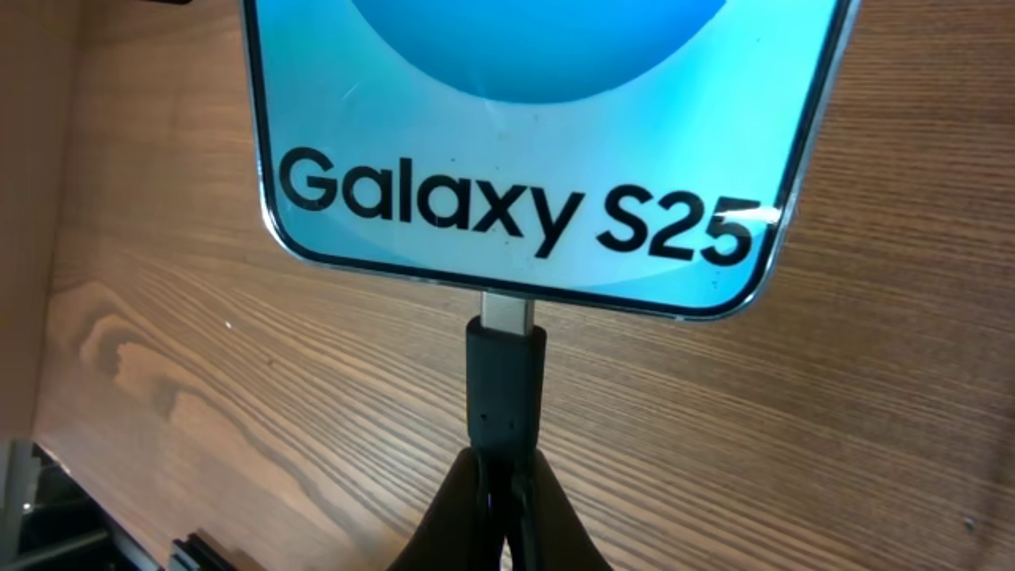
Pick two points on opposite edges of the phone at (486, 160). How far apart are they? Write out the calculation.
Actual size ≈ 7.0 cm
Edges: (260, 160), (806, 160)
Size in pixels = 806 - 260 = 546 px
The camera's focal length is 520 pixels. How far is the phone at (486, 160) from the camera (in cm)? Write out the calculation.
Depth = focal length × actual size / size in pixels = 520 × 7.0 / 546 = 6.7 cm
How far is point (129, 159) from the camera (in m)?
0.562
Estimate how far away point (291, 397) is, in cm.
40.7
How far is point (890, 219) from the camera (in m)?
0.213
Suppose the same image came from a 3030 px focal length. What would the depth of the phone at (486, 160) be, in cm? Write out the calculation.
Depth = focal length × actual size / size in pixels = 3030 × 7.0 / 546 = 38.8 cm
